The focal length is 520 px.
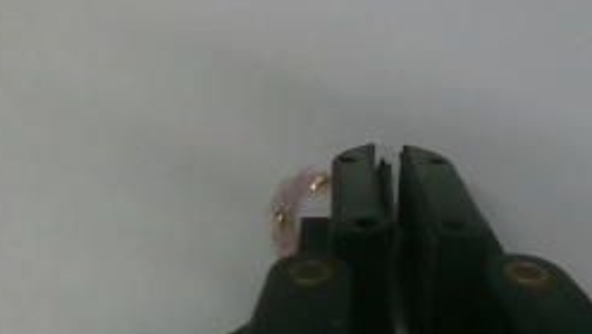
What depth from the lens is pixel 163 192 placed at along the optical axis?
11.8 cm

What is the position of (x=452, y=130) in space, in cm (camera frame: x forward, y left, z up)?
(12.0, -3.7, 0.9)

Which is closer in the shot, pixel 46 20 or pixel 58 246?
pixel 58 246

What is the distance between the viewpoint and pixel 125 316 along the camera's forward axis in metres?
0.107

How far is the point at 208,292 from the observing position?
10.8cm

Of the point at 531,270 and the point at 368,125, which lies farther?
the point at 368,125

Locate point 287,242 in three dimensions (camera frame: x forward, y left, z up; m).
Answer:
(0.110, 0.002, -0.016)

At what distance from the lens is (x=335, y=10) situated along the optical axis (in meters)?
0.137

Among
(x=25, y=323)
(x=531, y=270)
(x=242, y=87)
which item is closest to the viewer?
(x=531, y=270)

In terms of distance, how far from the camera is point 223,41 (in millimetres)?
135

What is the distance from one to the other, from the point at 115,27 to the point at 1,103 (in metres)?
0.033

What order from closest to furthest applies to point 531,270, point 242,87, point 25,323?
point 531,270 → point 25,323 → point 242,87

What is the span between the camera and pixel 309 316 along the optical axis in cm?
6.0

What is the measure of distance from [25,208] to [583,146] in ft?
0.417

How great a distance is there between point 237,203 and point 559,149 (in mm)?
75

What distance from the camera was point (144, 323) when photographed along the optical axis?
106mm

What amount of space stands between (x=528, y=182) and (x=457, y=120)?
0.022 metres

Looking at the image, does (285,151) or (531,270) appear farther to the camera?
(285,151)

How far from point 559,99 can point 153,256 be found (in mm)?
101

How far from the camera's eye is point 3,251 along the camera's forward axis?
11.5cm

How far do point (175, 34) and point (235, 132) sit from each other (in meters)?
0.034

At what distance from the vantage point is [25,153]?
0.409ft

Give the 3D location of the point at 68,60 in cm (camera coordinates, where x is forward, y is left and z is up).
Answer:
(13.5, 5.7, 2.7)
